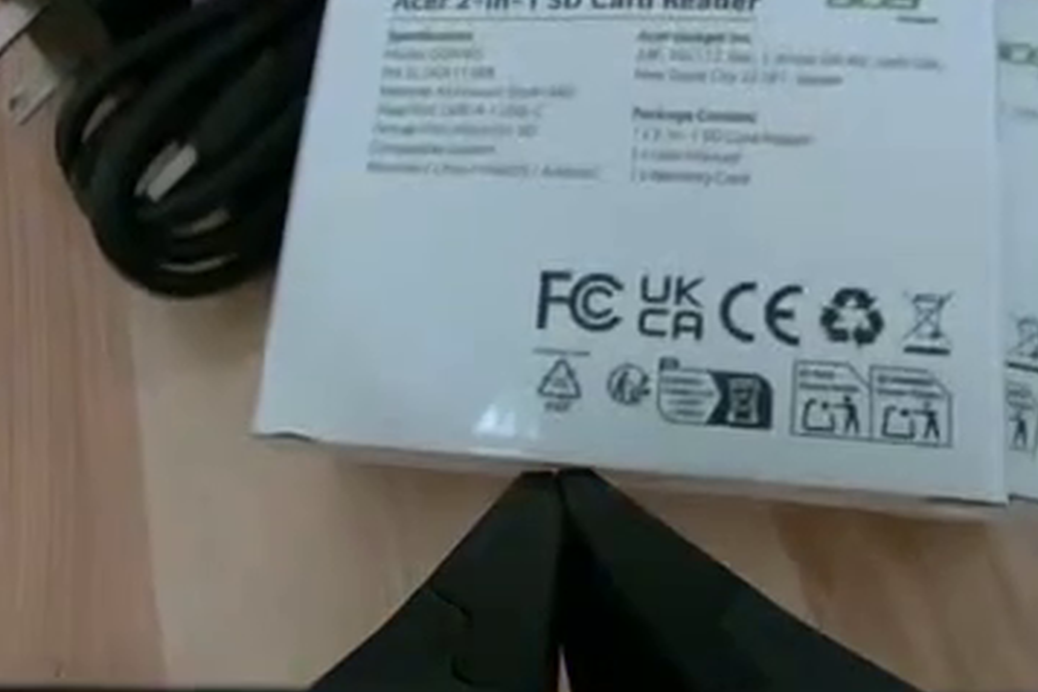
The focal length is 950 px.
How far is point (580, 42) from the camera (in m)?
0.117
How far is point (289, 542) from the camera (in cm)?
13.4
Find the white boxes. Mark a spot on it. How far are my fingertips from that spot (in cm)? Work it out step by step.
Where the fingertips would meet: at (567, 514), depth ≈ 11.0 cm
White boxes: at (664, 138), depth ≈ 11.2 cm
Ahead = object depth − fingertip depth = 11.2 − 11.0 = 0.2 cm
Right of the fingertips ≈ 1.2 cm
Down from the fingertips ≈ -4.4 cm
Straight-line distance = √(ahead² + right² + down²) = √(0.2² + 1.2² + (-4.4)²) = 4.6 cm
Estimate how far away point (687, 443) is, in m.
0.103
